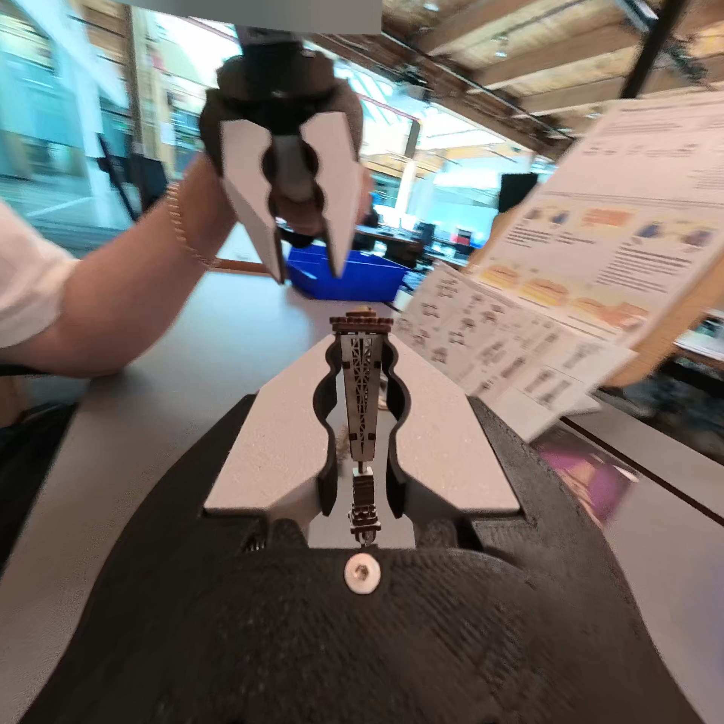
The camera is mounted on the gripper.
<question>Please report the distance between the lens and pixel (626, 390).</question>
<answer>236.1 centimeters</answer>
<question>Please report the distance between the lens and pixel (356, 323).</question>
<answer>13.0 centimeters</answer>
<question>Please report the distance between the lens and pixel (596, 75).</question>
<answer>451.3 centimeters</answer>
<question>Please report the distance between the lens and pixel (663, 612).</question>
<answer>22.4 centimeters</answer>
